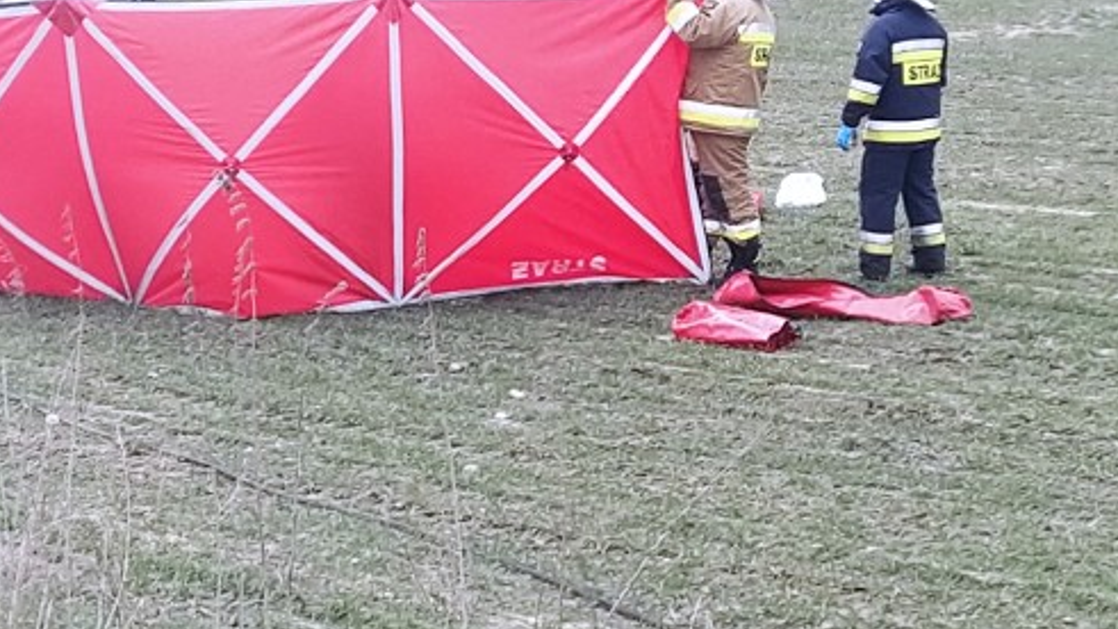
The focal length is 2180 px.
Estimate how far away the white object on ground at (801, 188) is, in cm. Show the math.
Opposite edges: (775, 195), (827, 195)
Real size ≈ 29.8 cm
Size in the image = 827 − 775 = 52 px
Distance from the camera = focal length × real size ÷ size in the image = 2180 × 29.8 ÷ 52 = 1249.3 cm
